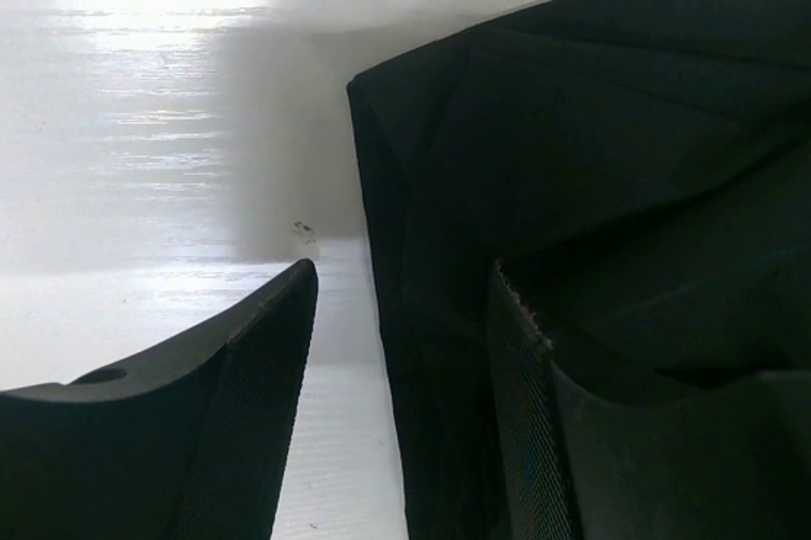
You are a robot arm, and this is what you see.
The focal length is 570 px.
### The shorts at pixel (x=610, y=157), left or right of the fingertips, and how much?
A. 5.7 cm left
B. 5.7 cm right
B.

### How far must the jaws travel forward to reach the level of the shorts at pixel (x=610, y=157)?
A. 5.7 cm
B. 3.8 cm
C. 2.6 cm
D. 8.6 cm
C.

